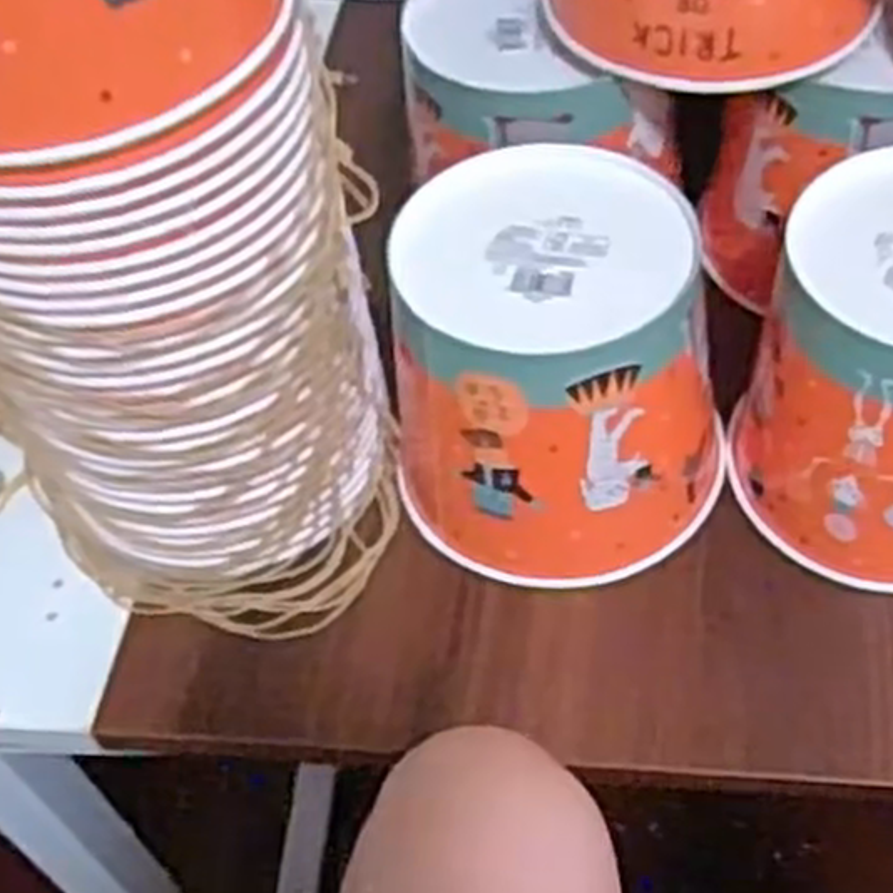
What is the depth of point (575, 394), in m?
0.517
